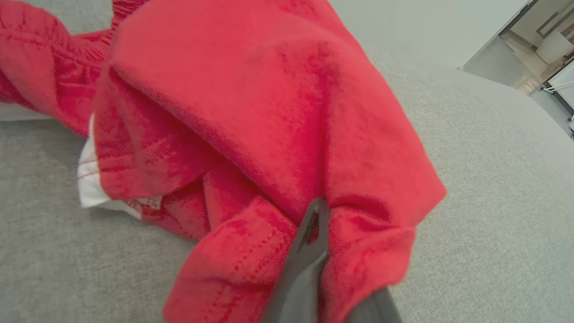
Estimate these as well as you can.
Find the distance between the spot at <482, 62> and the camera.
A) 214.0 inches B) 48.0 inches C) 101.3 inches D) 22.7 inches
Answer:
C)
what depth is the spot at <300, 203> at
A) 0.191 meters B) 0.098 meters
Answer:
B)
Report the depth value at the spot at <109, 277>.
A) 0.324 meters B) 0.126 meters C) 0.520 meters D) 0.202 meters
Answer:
B)
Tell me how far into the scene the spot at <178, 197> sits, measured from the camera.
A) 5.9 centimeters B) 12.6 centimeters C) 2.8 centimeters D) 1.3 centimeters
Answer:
B)
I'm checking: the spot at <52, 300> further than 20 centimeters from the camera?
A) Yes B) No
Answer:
B)
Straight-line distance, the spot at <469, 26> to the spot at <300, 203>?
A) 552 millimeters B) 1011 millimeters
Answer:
B)
